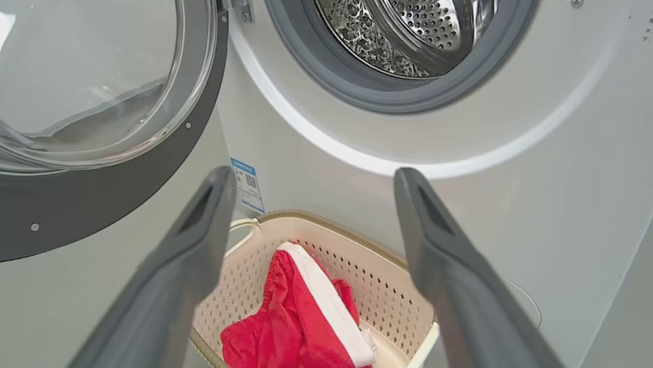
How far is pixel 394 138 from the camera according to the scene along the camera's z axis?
49.5 centimetres

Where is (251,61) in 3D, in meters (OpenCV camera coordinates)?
(-0.108, -0.172, 0.552)

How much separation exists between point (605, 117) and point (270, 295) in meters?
0.414

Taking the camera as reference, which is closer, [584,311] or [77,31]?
[77,31]

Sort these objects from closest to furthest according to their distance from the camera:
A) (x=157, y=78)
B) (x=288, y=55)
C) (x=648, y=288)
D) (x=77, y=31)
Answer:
(x=77, y=31) < (x=157, y=78) < (x=288, y=55) < (x=648, y=288)

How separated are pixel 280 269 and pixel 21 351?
423 mm

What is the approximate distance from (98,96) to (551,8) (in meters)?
0.399

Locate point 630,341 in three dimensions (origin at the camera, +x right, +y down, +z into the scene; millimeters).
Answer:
(393, 203, 567)

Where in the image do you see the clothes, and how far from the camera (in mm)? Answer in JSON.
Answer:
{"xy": [299, 341], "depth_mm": 481}

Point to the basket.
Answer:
(411, 341)

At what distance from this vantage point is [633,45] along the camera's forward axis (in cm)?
29.0

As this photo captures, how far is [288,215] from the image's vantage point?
59.3 cm

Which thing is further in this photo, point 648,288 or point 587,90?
point 648,288

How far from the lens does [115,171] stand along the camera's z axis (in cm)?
40.5

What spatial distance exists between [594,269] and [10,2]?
1.841 feet

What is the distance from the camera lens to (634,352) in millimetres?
554

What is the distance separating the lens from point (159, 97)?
40.5cm

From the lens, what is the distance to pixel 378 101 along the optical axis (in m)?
0.480

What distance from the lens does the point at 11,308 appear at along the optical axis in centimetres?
66.3
